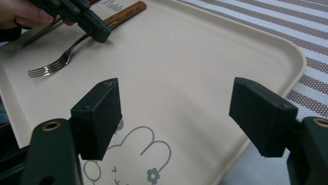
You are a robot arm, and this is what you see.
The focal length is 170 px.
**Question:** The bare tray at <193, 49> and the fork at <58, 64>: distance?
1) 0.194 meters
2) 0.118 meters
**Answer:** 1

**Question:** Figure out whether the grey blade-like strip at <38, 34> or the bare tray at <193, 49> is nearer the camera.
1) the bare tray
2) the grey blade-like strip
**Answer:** 1

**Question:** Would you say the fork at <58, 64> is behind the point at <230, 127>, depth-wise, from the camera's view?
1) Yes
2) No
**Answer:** 1

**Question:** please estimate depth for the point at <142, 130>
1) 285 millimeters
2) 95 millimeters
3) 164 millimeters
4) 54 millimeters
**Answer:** 3

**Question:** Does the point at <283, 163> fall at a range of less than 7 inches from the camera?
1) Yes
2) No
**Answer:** 1

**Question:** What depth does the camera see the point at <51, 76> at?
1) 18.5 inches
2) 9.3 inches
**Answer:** 2

